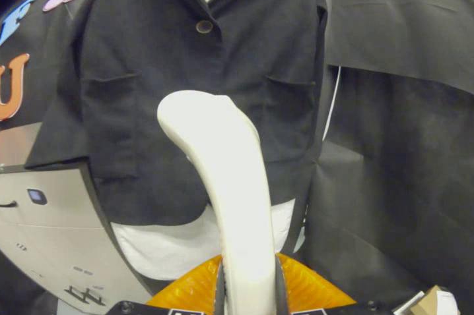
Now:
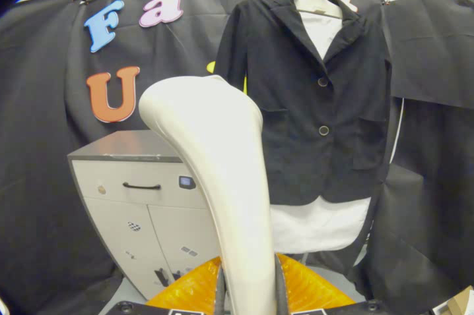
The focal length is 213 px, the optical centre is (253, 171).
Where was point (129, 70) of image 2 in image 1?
[20, 59]
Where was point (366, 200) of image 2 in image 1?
[286, 204]
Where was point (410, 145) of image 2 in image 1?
[348, 120]
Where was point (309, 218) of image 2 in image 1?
[201, 238]
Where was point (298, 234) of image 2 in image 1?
[191, 256]
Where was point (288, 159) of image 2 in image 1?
[144, 156]
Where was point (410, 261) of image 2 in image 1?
[356, 251]
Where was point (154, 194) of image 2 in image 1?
[16, 212]
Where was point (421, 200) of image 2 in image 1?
[363, 185]
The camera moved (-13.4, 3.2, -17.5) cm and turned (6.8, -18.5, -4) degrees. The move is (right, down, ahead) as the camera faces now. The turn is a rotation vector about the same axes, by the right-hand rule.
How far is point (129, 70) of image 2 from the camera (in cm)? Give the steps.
In image 1: (20, 59)
Lens distortion: too large to triangulate
Estimated depth ~ 70.2 cm
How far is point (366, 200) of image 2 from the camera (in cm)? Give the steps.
In image 1: (286, 204)
Lens distortion: too large to triangulate
Estimated depth ~ 51.9 cm
